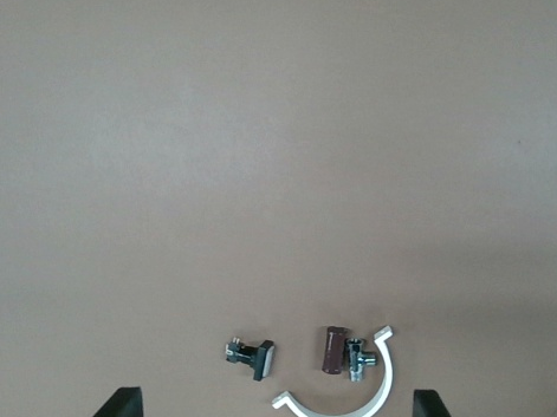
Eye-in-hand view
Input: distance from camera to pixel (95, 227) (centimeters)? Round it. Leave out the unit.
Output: 66
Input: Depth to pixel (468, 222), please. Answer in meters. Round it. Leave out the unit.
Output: 0.61
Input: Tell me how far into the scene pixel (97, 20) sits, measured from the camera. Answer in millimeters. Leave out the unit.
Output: 647
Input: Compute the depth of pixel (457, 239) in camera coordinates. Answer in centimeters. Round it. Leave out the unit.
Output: 61
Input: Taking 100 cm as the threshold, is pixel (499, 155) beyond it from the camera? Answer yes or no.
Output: No.
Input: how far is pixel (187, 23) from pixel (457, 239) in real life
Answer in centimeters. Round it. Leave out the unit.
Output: 46
